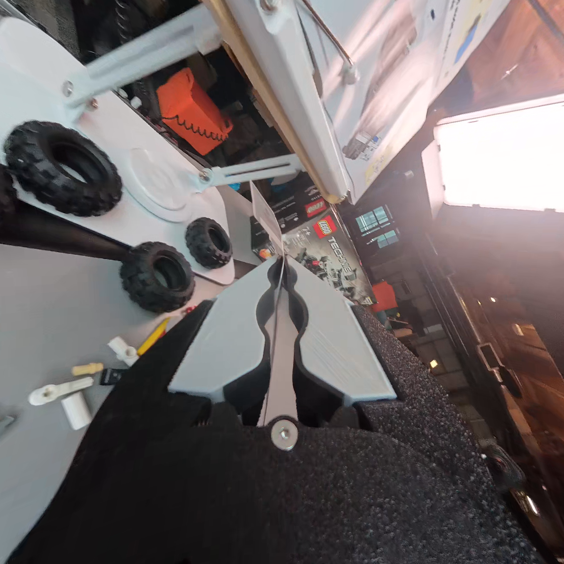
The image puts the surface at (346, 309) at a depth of 9.3 cm.
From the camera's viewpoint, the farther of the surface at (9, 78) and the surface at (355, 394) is the surface at (9, 78).
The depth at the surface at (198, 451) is 4.9 cm.
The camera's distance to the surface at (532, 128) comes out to 39.2 cm.
